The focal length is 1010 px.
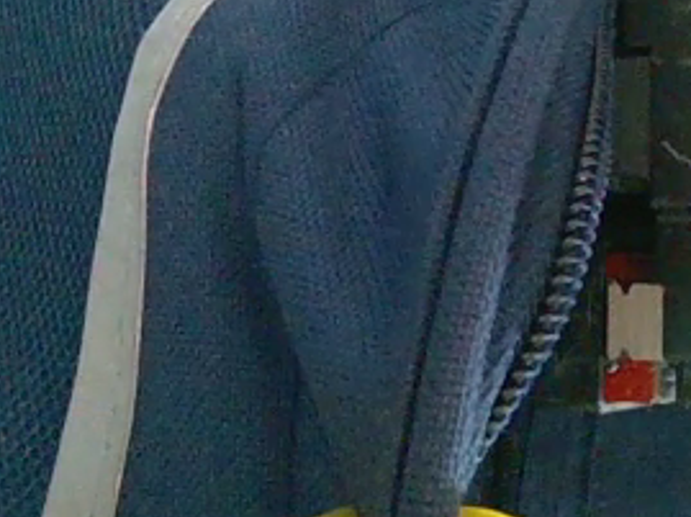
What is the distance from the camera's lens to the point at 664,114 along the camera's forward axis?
0.124 meters

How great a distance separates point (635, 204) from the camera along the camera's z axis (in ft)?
0.425

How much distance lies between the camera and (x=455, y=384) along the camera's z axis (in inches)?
3.23

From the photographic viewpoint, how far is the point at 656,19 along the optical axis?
0.123m

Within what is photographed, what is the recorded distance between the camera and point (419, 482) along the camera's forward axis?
8.0 cm

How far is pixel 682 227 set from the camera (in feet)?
0.416

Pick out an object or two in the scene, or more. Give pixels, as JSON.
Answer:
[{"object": "zip", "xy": [538, 320]}]

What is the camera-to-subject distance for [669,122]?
0.124 metres
